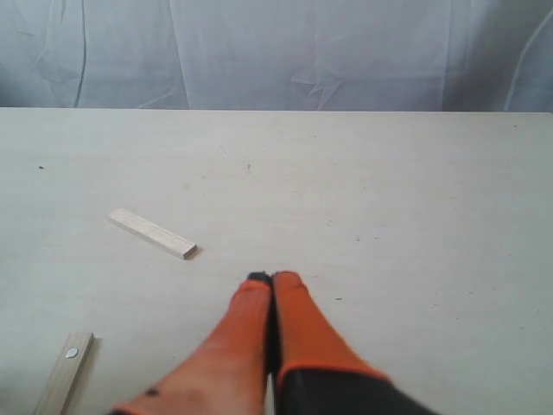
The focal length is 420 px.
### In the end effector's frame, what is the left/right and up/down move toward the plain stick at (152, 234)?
4.5in left / 4.4in down

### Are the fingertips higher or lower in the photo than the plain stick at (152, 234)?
lower

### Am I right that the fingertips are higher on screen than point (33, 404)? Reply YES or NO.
YES

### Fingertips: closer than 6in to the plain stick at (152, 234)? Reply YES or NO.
NO

